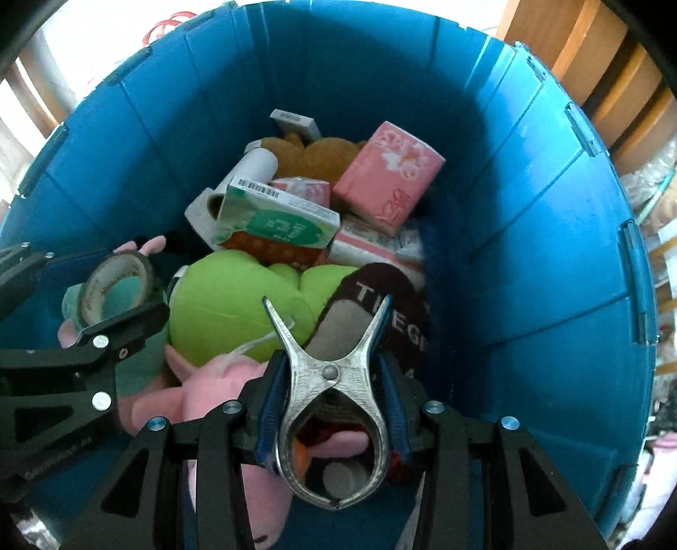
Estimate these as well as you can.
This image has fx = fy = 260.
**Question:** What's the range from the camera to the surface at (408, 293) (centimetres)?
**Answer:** Its depth is about 20.5 cm.

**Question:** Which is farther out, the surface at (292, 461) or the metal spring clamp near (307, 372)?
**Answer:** I think the metal spring clamp near (307, 372).

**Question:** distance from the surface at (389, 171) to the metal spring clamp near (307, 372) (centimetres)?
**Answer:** I get 24.2 cm.

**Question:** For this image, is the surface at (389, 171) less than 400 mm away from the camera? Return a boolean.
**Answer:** True

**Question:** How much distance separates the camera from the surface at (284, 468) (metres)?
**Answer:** Around 0.082 m.

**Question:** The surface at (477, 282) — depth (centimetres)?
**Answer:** Approximately 21.9 cm.

